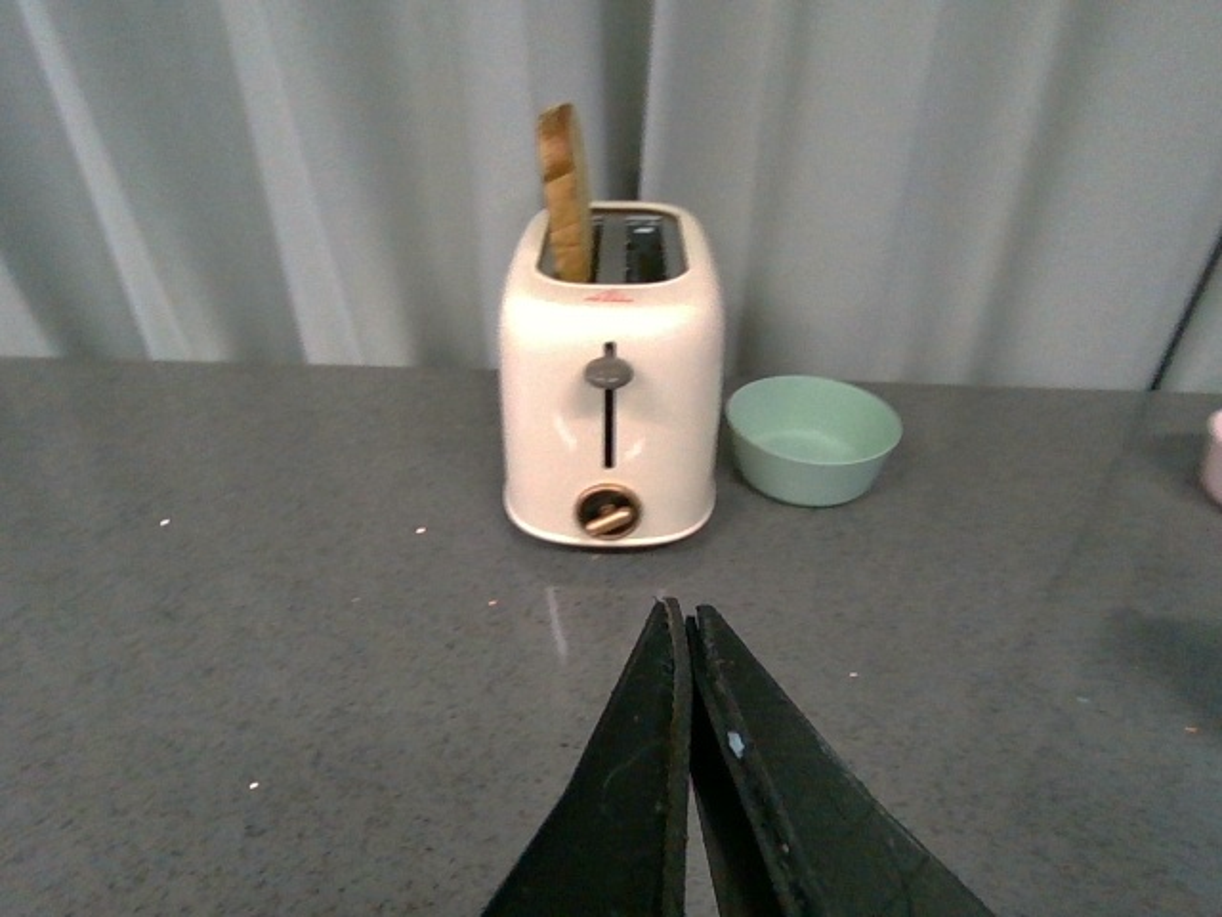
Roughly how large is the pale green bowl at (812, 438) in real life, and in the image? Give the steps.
Physical size ≈ 11.6 cm
Edges: (732, 441), (898, 441)
Apparent size = 898 − 732 = 166 px
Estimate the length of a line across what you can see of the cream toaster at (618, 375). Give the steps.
Physical size ≈ 12.1 cm
Edges: (501, 375), (720, 375)
Apparent size = 720 − 501 = 219 px
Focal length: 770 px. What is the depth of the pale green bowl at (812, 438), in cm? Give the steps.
Distance = focal length × physical size / apparent size = 770 × 11.6 / 166 = 53.8 cm
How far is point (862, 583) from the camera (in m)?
0.464
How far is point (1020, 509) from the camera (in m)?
0.531
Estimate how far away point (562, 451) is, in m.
0.428
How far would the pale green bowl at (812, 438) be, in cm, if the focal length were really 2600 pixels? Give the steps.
Distance = focal length × physical size / apparent size = 2600 × 11.6 / 166 = 181.7 cm
